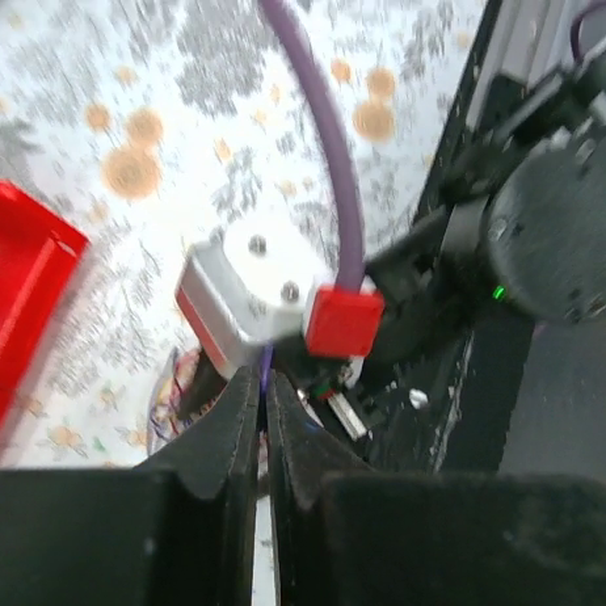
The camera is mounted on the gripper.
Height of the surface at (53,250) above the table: 0.042 m.
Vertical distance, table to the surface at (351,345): 0.262 m.
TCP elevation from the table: 0.258 m.
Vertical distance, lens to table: 0.406 m.
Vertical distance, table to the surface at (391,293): 0.194 m.
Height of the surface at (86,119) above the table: 0.000 m.
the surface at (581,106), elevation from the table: 0.234 m.
